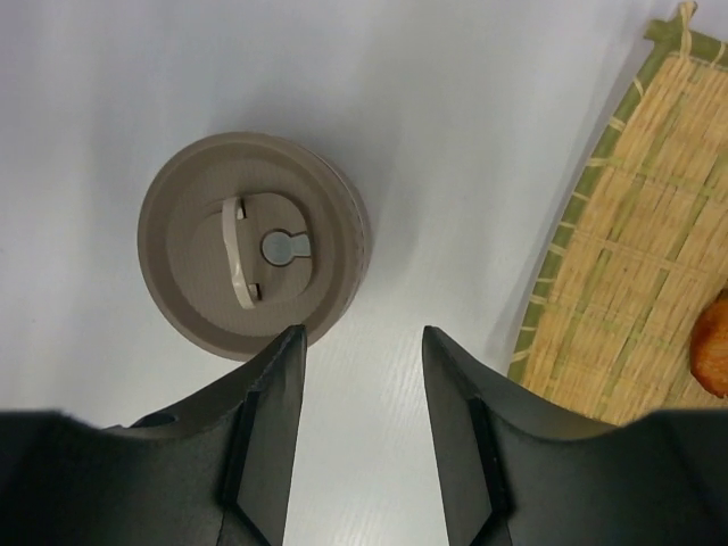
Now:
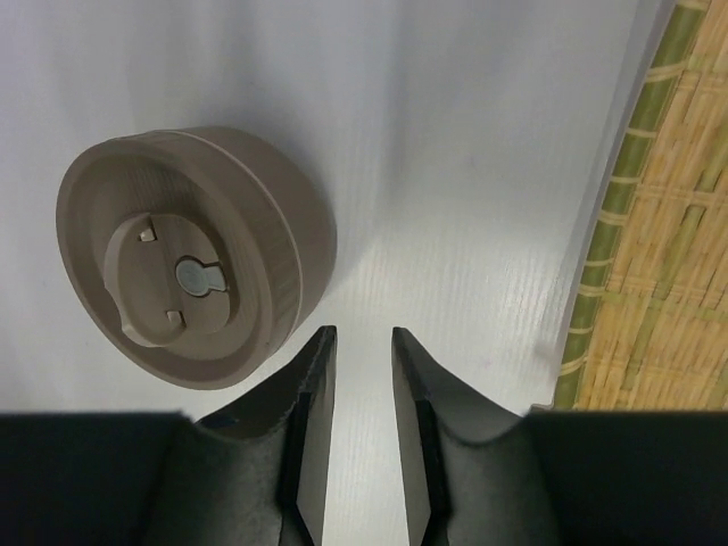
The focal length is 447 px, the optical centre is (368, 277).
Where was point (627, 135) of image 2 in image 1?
[572, 196]
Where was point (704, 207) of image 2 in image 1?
[611, 251]
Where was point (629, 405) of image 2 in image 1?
[554, 390]
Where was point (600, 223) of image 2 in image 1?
[549, 252]
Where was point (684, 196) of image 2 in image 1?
[600, 242]
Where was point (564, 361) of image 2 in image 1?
[516, 351]
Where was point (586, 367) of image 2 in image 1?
[529, 358]
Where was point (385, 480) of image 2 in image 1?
[335, 473]
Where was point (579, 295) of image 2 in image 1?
[530, 302]
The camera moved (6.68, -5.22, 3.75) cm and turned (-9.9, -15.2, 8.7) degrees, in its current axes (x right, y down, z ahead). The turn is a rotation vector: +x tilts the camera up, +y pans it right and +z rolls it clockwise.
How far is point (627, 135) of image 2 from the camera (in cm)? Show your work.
Match in image 1: (572, 196)
Lens distortion: small
With the camera's turn undone = (572, 196) rotated by (9.9, 15.2, -8.7) degrees = (732, 40)
Shift in x = 732 - 627 = 105 px
Pixels from centre = 732 - 368 = 364 px
Depth = (focal length * move right - pixels from centre * move ahead) / shift = (447 * 6.68 - 364 * 3.75) / 105 = (2985.96 - 1365) / 105 = 1620.96 / 105 = 15.4 cm
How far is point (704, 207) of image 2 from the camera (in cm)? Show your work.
Match in image 1: (611, 251)
Lens distortion: small
With the camera's turn undone = (611, 251) rotated by (9.9, 15.2, -8.7) degrees = (794, 100)
Shift in y = 100 - 207 = -107 px
Pixels from centre = 100 - 277 = -177 px
Depth = (focal length * move down - pixels from centre * move ahead) / shift = (447 * (-5.22) - (-177) * 3.75) / (-107) = (-2333.34 - (-663.75)) / (-107) = -1669.59 / (-107) = 15.6 cm
